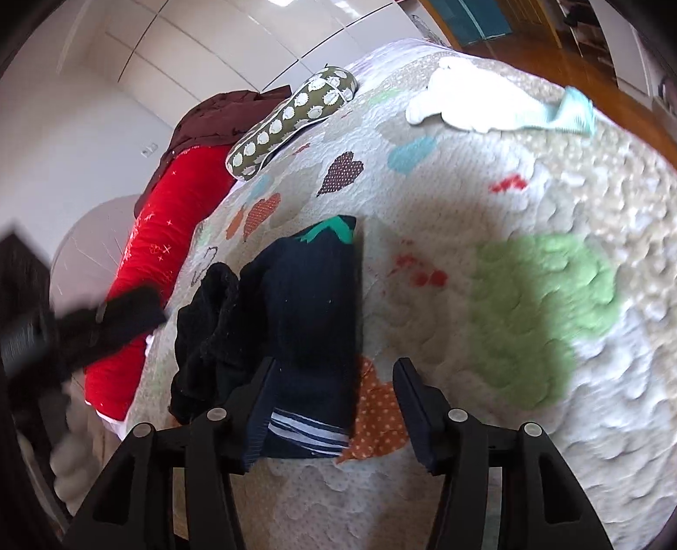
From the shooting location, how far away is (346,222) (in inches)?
7.10

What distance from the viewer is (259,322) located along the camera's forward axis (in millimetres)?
154

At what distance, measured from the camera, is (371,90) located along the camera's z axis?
453 millimetres

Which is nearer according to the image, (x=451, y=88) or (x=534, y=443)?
(x=534, y=443)

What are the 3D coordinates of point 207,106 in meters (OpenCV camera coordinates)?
(-0.542, -0.724, 0.862)

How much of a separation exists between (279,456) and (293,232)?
226 millimetres

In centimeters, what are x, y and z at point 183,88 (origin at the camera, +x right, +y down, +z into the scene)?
(-127.6, -158.8, 153.8)

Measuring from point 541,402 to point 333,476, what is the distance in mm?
107

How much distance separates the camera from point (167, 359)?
39.0cm

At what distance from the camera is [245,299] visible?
0.160m

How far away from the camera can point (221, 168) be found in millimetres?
804

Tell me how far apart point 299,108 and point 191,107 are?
1.997m

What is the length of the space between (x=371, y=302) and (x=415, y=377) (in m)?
0.072

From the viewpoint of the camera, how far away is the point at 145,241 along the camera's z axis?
596mm

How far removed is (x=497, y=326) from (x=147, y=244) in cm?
78.1

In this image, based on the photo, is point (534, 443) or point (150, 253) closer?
point (534, 443)

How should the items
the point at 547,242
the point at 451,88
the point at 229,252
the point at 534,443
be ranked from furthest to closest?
the point at 229,252 → the point at 451,88 → the point at 547,242 → the point at 534,443

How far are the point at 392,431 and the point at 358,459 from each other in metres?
0.024

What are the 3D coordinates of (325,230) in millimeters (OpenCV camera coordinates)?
(-8, -29, 174)

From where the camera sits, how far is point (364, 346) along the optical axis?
146 millimetres

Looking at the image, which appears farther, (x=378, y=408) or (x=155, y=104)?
(x=155, y=104)

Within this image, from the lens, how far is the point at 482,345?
104 millimetres

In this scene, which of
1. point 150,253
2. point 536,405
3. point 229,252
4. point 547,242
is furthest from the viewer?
point 150,253
